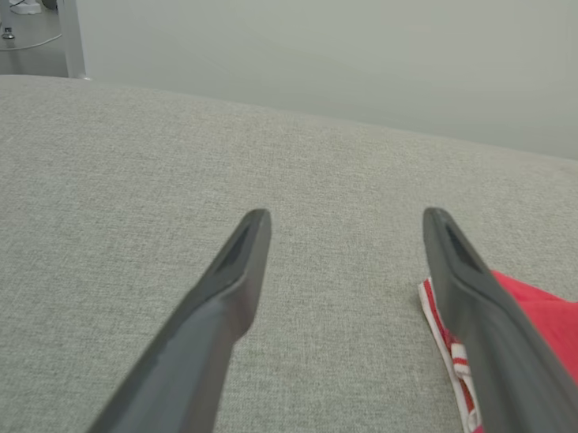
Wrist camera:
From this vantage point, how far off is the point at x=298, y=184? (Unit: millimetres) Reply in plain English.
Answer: The point at x=298, y=184 appears at a camera distance of 306mm.
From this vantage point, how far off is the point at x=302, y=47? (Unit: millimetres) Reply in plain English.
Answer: The point at x=302, y=47 appears at a camera distance of 616mm.
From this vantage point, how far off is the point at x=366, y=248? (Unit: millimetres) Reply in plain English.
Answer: The point at x=366, y=248 appears at a camera distance of 261mm.
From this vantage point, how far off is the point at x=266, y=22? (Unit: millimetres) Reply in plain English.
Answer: The point at x=266, y=22 appears at a camera distance of 594mm.
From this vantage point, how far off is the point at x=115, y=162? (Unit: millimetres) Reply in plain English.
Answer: The point at x=115, y=162 appears at a camera distance of 298mm.
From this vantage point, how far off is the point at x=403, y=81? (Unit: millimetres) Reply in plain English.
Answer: The point at x=403, y=81 appears at a camera distance of 640mm.
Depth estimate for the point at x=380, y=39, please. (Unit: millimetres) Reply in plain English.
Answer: The point at x=380, y=39 is at a depth of 596mm.
